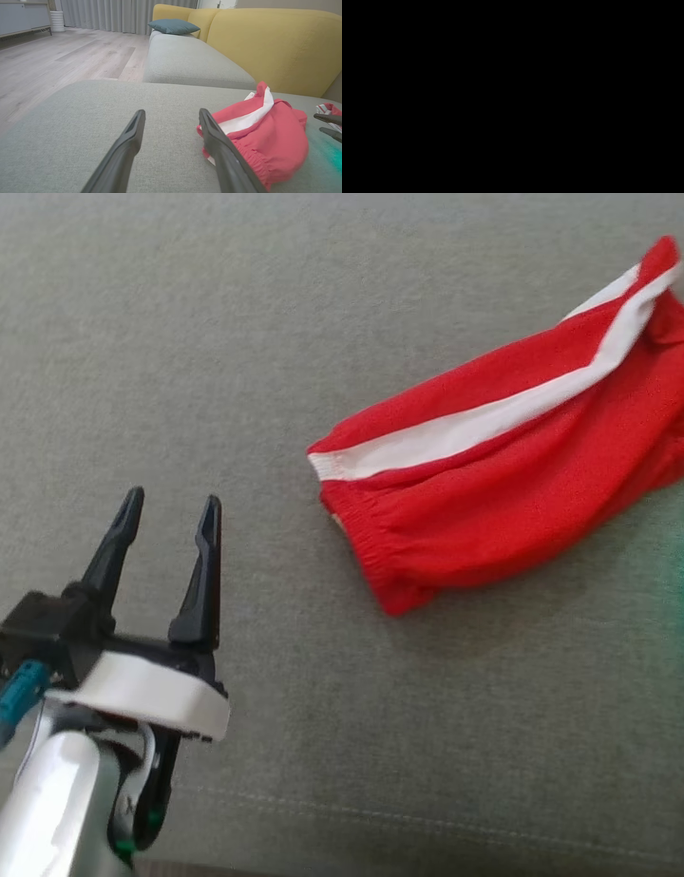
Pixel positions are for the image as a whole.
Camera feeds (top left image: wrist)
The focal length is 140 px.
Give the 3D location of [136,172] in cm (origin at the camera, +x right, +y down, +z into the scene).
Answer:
(-4.8, 10.4, 18.6)

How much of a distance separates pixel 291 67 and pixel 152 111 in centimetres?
64.9

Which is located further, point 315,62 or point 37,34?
point 37,34

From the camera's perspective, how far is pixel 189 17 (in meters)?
2.400

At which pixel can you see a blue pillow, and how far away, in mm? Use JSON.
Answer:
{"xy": [173, 26], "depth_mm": 1570}

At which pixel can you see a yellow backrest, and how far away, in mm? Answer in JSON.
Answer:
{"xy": [273, 43], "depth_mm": 661}

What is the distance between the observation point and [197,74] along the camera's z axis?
63.1cm

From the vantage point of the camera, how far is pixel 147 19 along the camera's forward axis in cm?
333.3

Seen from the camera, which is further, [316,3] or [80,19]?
[80,19]

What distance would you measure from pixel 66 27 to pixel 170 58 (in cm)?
368.1

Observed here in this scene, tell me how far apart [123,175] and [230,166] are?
0.049 metres

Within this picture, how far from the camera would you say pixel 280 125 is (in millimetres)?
252

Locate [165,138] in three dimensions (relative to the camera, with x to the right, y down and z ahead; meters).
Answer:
(-0.010, 0.073, 0.239)

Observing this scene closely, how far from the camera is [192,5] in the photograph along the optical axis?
3259 mm

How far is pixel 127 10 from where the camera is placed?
3197 millimetres

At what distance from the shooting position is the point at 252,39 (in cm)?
81.1

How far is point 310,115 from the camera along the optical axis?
362 millimetres

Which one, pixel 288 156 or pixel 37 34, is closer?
pixel 288 156

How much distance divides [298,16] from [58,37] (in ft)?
9.992
